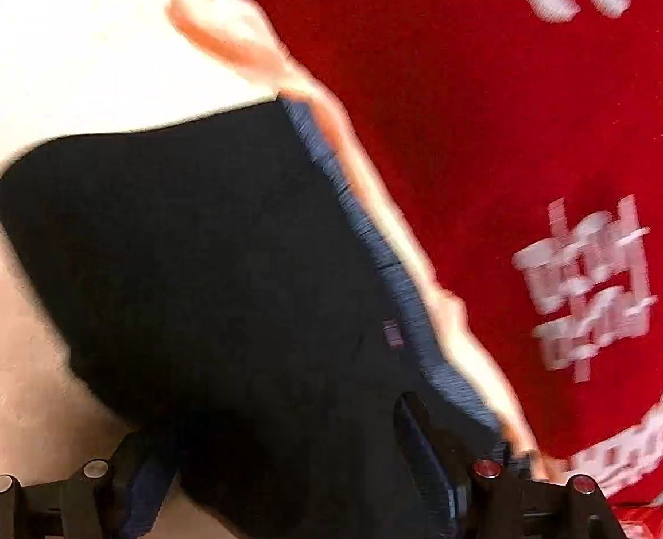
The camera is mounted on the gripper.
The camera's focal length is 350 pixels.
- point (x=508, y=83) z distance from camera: 18.5 cm
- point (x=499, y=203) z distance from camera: 24.2 cm
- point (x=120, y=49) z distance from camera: 11.5 cm
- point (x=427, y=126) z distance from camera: 21.3 cm
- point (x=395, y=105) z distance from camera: 20.9 cm
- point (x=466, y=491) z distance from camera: 6.5 cm
